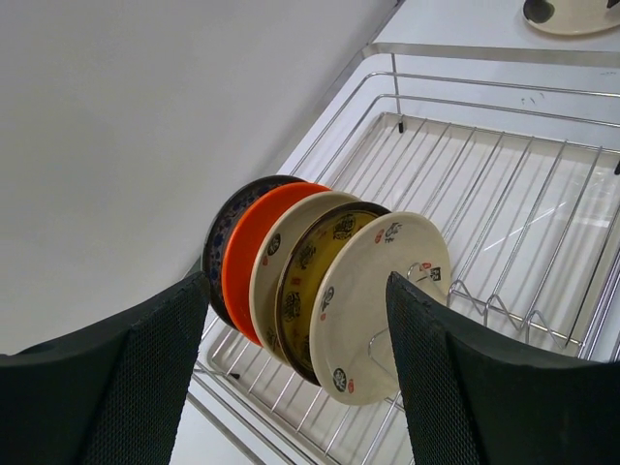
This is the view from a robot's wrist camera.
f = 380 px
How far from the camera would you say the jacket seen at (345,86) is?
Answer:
The camera can't see the jacket from here.
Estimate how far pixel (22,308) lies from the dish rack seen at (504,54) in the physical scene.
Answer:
I get 52.3 cm.
